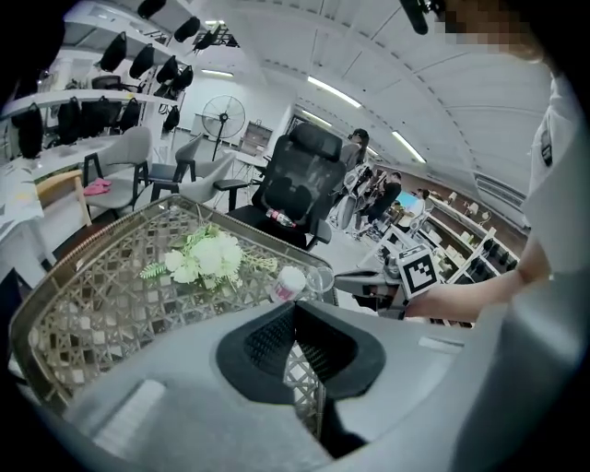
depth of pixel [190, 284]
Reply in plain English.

Judging by eye, pixel [190, 284] is 232 mm from the camera.

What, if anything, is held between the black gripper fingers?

The black gripper fingers are not holding anything.

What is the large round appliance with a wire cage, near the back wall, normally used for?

It is a fan, used to move air and keep people cool.

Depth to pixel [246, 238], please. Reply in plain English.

Pixel [246, 238] has a depth from the camera of 418 mm.

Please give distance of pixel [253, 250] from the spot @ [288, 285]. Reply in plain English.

Going straight from pixel [253, 250] to the spot @ [288, 285] covers 187 mm.

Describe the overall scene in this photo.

A fisheye view shows a bright indoor workspace with office chairs, shelves and a few people in the background. In the foreground, a gripper with black fingers is near a woven basket with white flowers. Long ceiling lights run across the white ceiling.

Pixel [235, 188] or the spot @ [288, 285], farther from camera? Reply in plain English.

As for pixel [235, 188] and the spot @ [288, 285], the farther away is pixel [235, 188].

